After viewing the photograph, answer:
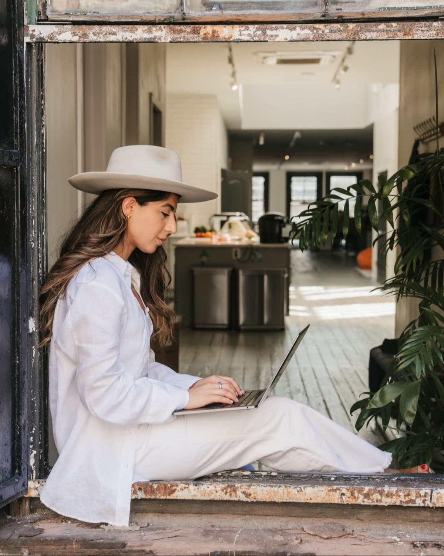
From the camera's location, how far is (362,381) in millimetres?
5152

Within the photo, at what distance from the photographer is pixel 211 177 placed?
11492 mm

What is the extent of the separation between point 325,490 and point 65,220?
164cm

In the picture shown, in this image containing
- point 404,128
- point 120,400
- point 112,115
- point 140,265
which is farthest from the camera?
point 404,128

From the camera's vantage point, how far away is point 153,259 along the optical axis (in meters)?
2.31

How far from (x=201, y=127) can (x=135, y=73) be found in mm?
6214

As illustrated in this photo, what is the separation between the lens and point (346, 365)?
5793mm

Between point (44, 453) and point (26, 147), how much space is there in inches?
36.3

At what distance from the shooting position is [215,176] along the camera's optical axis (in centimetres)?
1158

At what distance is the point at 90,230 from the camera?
79.8 inches

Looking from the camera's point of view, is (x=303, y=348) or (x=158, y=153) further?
(x=303, y=348)

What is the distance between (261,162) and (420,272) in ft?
72.9

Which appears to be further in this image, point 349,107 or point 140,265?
point 349,107

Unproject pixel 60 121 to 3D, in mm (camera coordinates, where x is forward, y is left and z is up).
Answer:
(2811, 671, 650)

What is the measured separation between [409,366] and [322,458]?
0.84m

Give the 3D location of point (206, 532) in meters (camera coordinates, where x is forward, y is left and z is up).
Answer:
(1.91, 0.04, -0.72)

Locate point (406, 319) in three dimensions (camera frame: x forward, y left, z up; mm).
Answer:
(5027, -1370, -306)

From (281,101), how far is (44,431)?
508 inches

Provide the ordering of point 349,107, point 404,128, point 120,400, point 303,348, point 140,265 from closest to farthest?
point 120,400, point 140,265, point 404,128, point 303,348, point 349,107

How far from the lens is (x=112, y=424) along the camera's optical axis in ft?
6.04

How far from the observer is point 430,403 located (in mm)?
2670

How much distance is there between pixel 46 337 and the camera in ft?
6.68

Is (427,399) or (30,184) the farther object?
(427,399)
